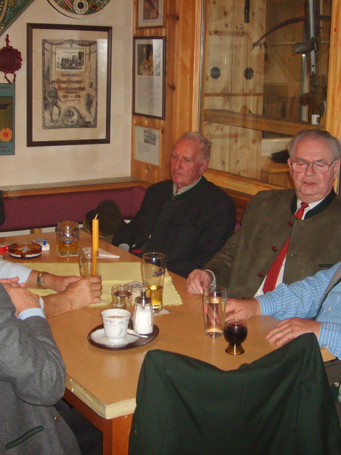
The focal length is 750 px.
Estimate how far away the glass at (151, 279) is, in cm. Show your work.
Opposite edges: (153, 252), (153, 312)
Real span ≈ 19.8 cm
Apparent span = 312 - 252 = 60 px
Depth = focal length * real span / apparent span = 750 * 19.8 / 60 = 247.5 cm
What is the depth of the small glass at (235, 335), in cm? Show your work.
Opposite edges: (235, 319), (235, 354)
Real span ≈ 10.0 cm
Apparent span = 354 - 319 = 35 px
Depth = focal length * real span / apparent span = 750 * 10.0 / 35 = 214.3 cm
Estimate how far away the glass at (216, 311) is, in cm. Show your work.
Opposite edges: (214, 285), (214, 337)
Real span ≈ 15.5 cm
Apparent span = 337 - 285 = 52 px
Depth = focal length * real span / apparent span = 750 * 15.5 / 52 = 223.6 cm
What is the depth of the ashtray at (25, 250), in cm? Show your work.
Opposite edges: (8, 250), (41, 250)
Real span ≈ 13.7 cm
Apparent span = 41 - 8 = 33 px
Depth = focal length * real span / apparent span = 750 * 13.7 / 33 = 311.4 cm
